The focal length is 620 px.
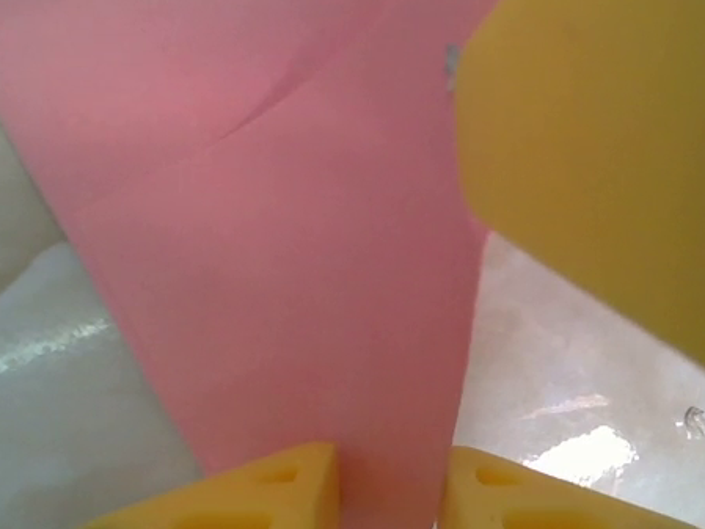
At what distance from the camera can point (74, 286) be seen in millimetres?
95

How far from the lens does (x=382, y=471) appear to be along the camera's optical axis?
10.5 centimetres

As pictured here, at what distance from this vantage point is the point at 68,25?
0.091 metres

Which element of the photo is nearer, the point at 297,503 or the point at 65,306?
the point at 297,503

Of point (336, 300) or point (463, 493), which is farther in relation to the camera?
point (336, 300)

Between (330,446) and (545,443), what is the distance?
0.043 m

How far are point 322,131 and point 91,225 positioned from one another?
3.8 cm

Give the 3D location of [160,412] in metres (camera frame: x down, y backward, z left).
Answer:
(0.023, -0.098, 0.030)

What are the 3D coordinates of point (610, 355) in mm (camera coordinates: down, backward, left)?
(17, -111, -47)

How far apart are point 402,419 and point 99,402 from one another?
0.048 meters

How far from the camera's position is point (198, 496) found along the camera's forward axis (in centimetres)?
7.4

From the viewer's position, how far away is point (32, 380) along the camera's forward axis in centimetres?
9.5

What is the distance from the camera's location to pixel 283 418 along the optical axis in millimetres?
101

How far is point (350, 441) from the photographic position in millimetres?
104

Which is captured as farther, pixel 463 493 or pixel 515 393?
pixel 515 393

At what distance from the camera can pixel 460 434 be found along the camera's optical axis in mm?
107

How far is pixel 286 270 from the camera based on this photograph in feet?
0.328

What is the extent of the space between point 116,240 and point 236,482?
0.041 m

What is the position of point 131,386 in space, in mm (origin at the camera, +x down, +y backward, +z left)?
(19, -97, 34)
